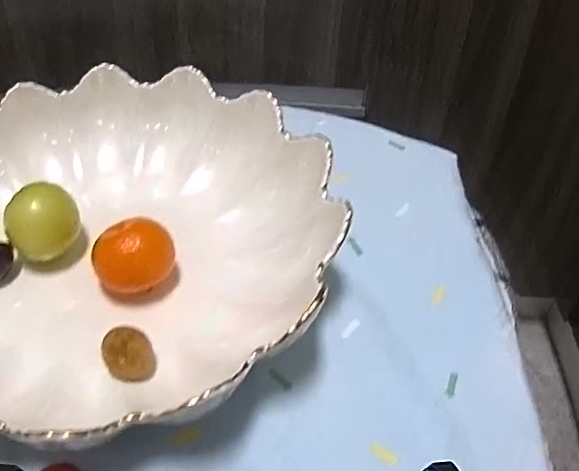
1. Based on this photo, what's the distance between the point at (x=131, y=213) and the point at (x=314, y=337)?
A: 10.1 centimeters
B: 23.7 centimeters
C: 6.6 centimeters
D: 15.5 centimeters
D
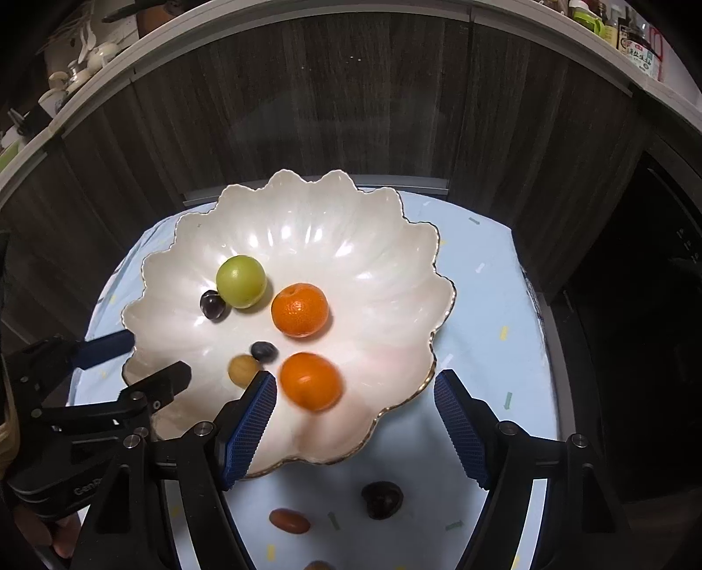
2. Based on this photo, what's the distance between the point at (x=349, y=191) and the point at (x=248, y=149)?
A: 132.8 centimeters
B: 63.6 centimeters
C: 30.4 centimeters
C
